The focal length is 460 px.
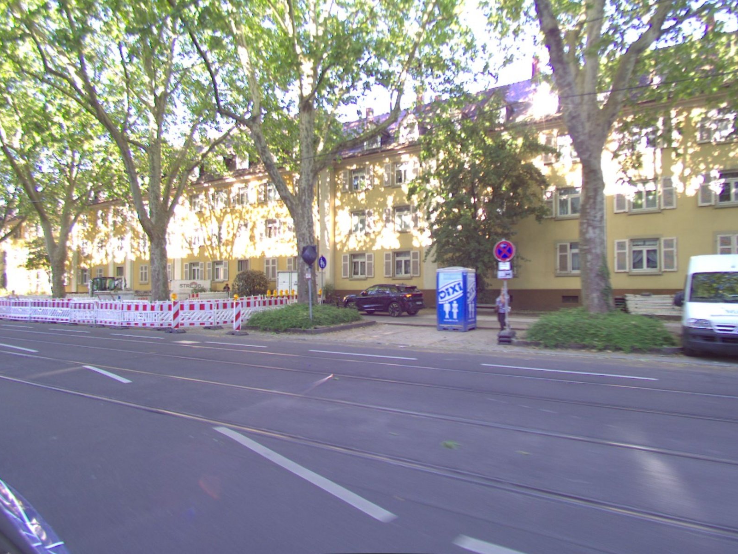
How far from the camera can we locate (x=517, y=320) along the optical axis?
64.2ft

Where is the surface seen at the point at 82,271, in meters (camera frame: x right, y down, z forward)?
(-30.91, -0.55, 50.62)

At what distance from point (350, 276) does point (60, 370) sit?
23.4 metres

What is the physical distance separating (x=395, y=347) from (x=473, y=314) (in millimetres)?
5273

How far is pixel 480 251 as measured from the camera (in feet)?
70.4

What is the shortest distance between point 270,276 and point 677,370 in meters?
29.9

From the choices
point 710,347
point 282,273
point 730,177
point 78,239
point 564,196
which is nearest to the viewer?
point 710,347

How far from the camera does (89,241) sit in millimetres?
49757

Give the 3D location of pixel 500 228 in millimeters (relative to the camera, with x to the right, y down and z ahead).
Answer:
(7508, -2672, 26053)

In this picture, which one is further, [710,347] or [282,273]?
[282,273]

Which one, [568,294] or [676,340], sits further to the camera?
[568,294]

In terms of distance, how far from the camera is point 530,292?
82.0 ft

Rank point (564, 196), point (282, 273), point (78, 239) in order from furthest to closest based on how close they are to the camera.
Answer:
point (78, 239) → point (282, 273) → point (564, 196)

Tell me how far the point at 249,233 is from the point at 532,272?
21.9 meters

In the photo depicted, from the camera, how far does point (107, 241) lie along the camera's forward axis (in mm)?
47717

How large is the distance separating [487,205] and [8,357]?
21591mm

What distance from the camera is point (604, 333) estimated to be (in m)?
11.3

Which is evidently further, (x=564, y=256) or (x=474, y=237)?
(x=564, y=256)

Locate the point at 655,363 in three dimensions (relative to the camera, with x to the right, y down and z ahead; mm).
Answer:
(5947, 1742, 9396)

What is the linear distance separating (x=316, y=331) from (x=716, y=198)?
19.1m

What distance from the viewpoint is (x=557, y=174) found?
24415 millimetres

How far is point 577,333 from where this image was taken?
11.6 meters

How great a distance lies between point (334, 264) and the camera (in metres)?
32.5
